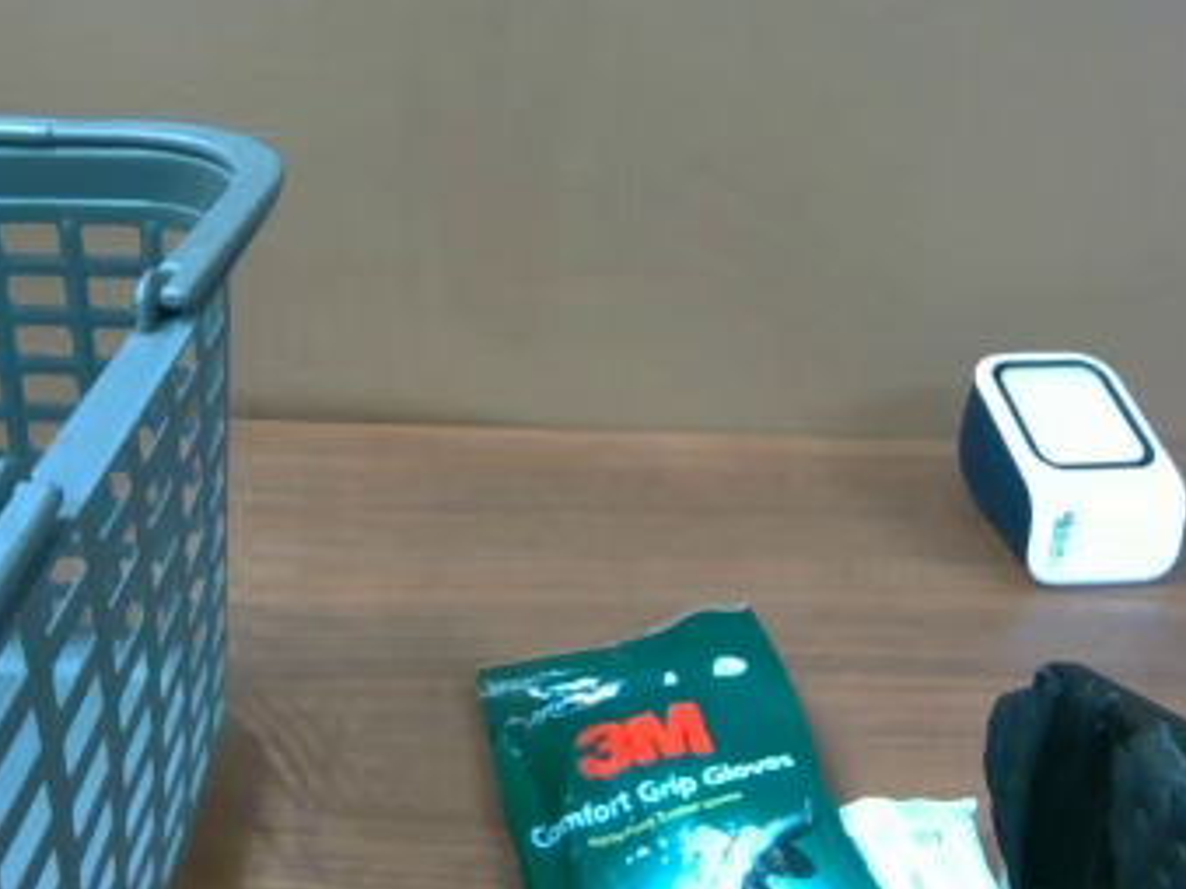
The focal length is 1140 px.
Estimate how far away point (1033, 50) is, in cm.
66.1
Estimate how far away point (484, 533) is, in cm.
67.7
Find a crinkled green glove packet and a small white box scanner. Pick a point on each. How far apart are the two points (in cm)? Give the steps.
Crinkled green glove packet: at (680, 841), depth ≈ 44.0 cm
Small white box scanner: at (1061, 456), depth ≈ 63.1 cm
Offset across the image ≈ 27.7 cm
Depth offset = 63.1 − 44.0 = 19.1 cm
Distance = √(offset across the image² + depth offset²) = √(27.7² + 19.1²) = 33.6 cm
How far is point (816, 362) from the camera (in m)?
0.759
